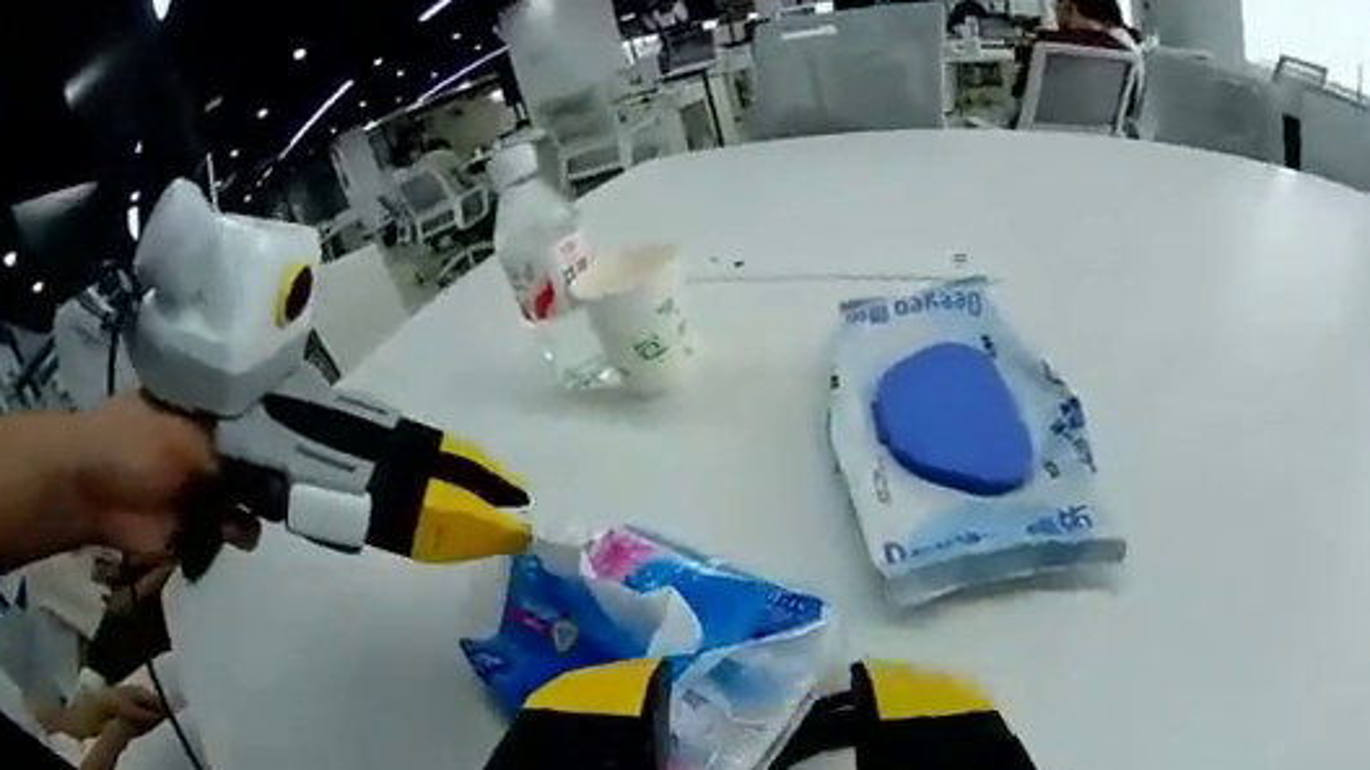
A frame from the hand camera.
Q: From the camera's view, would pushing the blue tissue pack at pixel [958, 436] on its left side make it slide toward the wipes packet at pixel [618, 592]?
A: No
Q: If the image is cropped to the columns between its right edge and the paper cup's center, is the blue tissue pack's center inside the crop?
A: Yes
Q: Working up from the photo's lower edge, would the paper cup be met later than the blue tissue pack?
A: Yes
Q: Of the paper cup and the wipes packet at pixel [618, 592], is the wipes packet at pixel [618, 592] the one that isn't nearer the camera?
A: No
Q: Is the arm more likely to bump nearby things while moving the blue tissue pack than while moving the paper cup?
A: Yes
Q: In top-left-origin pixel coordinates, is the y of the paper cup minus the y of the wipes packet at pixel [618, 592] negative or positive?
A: Negative
